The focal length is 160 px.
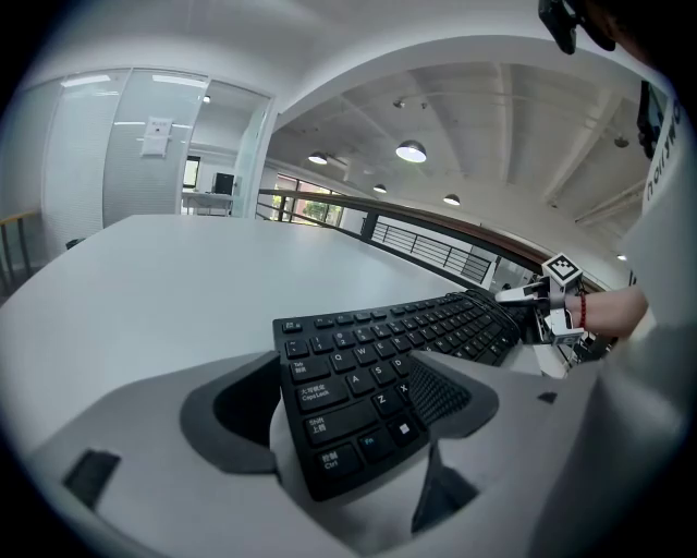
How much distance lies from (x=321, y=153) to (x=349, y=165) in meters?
1.16

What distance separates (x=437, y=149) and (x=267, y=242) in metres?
5.20

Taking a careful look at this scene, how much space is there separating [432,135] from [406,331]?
4927mm

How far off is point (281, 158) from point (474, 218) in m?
6.39

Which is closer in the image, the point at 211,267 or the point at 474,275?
the point at 211,267

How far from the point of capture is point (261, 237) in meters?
0.44

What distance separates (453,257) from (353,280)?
242.71 inches

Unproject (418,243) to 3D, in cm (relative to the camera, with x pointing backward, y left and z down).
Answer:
(-597.3, -273.9, -125.0)

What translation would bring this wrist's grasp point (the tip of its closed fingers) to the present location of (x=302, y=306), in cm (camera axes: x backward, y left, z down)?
(-9.3, 6.5, -1.4)

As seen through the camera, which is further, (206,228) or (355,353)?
(206,228)

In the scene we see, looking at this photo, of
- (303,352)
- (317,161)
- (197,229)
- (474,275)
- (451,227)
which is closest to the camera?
(303,352)

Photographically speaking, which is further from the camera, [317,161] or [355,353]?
[317,161]

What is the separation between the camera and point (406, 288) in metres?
0.36

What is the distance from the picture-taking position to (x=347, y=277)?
332 mm

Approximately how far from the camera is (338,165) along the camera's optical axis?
4558 mm

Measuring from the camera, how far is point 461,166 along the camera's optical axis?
3662mm

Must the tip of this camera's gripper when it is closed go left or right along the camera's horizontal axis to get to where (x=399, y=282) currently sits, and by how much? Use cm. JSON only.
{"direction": "right", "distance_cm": 11.6}

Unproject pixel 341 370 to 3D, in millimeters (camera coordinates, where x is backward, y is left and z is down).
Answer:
(-96, 4, 59)

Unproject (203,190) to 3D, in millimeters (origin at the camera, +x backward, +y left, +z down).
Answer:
(-3099, 3659, -2184)

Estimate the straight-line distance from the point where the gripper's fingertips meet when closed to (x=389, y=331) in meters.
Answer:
0.03

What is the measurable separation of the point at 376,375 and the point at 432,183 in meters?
6.66

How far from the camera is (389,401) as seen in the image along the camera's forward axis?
0.274ft

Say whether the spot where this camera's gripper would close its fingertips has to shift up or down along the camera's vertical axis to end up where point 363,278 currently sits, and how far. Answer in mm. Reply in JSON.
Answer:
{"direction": "up", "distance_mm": 48}

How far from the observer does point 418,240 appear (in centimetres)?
593.3

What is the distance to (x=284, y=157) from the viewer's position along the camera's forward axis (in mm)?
4080

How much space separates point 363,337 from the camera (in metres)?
0.12

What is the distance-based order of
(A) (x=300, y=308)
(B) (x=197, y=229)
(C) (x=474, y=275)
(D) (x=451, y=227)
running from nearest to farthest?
1. (A) (x=300, y=308)
2. (B) (x=197, y=229)
3. (D) (x=451, y=227)
4. (C) (x=474, y=275)
